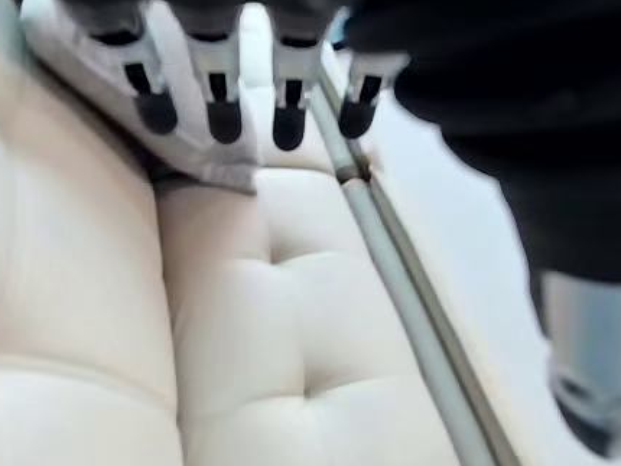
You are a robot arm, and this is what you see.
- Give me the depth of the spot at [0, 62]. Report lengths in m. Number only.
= 0.360
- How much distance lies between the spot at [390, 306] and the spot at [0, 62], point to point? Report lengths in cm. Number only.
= 55.9
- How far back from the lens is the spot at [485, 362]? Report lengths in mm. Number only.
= 647
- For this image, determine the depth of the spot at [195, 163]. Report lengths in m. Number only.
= 0.640
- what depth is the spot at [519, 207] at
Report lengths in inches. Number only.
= 3.9
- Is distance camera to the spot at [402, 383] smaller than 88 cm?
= Yes.
